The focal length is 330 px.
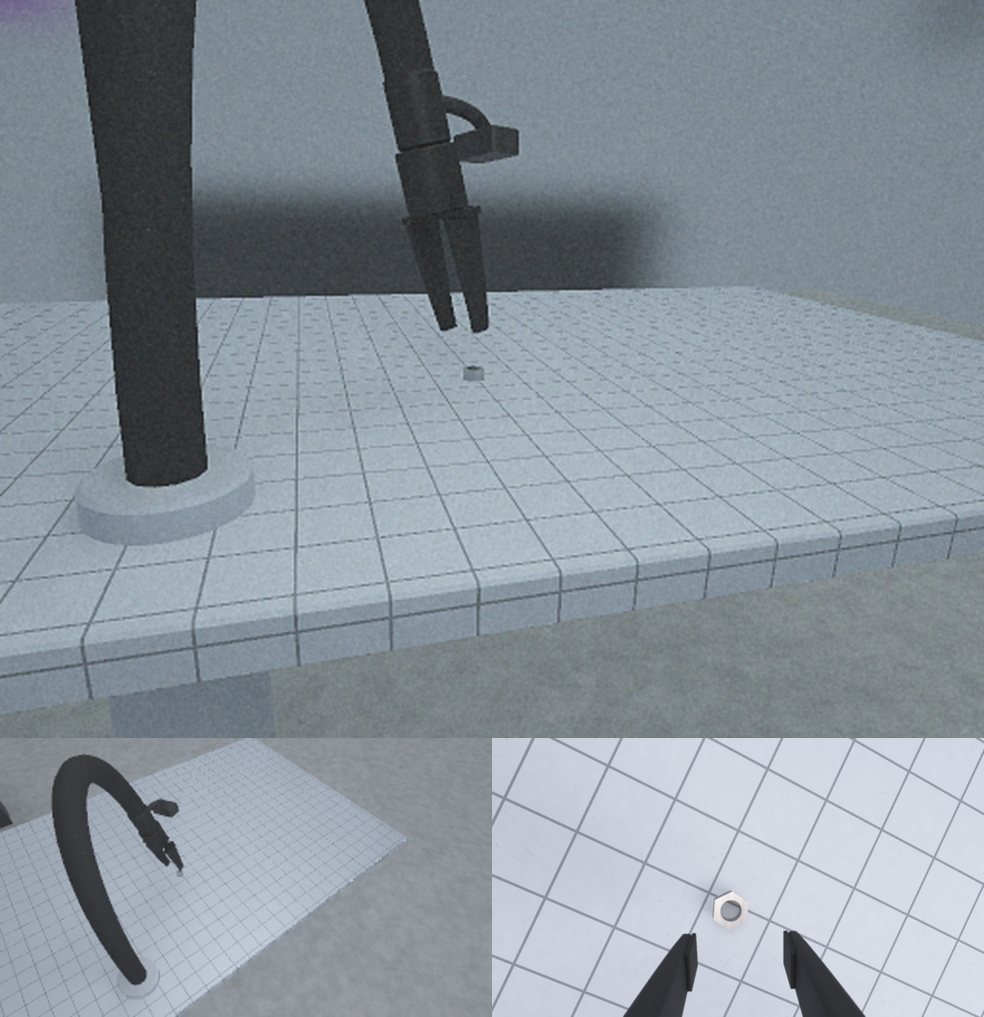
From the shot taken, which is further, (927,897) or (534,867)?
(927,897)

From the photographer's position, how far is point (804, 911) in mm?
207

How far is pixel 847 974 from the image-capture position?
21.3 centimetres

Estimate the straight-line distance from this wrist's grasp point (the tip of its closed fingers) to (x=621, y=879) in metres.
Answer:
0.084

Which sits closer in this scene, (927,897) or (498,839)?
(498,839)

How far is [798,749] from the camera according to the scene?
0.659 ft

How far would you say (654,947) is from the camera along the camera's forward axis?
19.6 cm

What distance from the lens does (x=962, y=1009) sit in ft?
0.738

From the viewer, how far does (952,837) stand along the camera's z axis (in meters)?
0.217

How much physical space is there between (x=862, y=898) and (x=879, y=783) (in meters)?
0.073

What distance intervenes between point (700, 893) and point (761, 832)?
52mm

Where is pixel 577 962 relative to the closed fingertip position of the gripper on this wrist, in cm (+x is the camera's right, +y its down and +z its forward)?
(-9.3, 1.6, 3.8)

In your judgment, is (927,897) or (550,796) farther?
(927,897)

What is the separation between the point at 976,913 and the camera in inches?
8.76

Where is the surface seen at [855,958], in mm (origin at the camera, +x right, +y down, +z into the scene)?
(75, 51, 213)

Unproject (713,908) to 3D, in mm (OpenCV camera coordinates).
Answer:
(-14, 18, 192)

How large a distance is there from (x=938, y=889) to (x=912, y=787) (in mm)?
69

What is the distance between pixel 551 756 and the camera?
0.183 meters

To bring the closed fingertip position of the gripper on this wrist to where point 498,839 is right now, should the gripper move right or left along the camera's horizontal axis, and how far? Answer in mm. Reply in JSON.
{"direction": "left", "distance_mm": 132}

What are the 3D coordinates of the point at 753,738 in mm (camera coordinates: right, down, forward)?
(9, -82, 197)

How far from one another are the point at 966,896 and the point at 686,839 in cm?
18.7

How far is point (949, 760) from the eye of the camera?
0.214 metres

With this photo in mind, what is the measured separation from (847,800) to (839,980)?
4.46 inches

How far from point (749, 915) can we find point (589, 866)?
0.319ft
